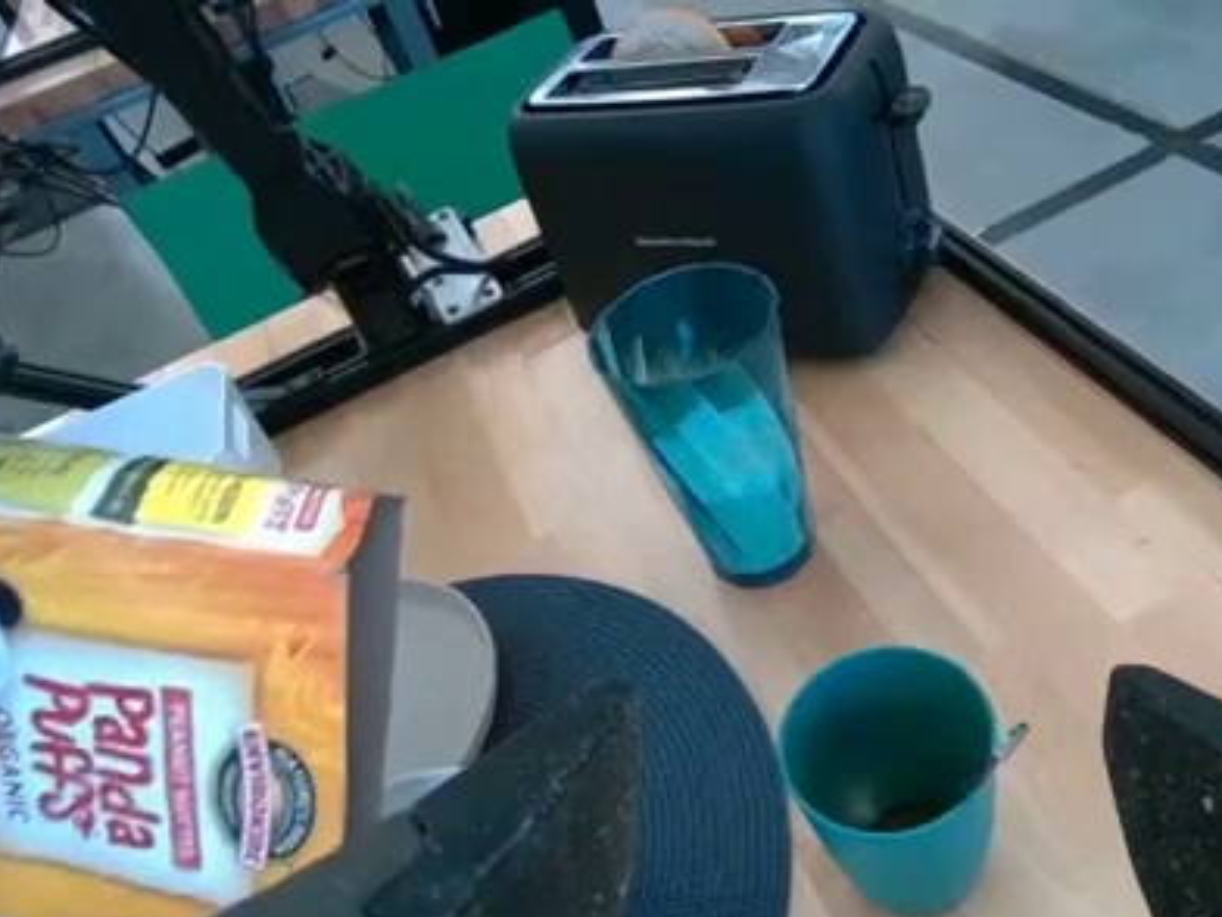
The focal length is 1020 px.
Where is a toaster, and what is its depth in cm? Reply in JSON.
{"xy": [709, 157], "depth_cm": 57.2}
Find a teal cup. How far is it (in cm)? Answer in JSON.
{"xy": [896, 737], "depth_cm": 41.2}
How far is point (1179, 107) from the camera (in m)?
2.354
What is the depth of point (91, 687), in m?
0.321
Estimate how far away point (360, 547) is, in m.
0.324
